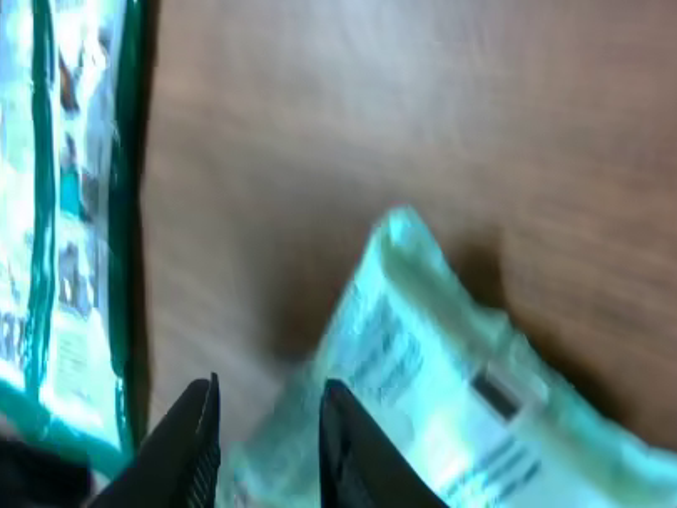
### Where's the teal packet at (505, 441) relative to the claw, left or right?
right

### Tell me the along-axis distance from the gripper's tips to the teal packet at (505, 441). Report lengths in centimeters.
0.8 centimeters

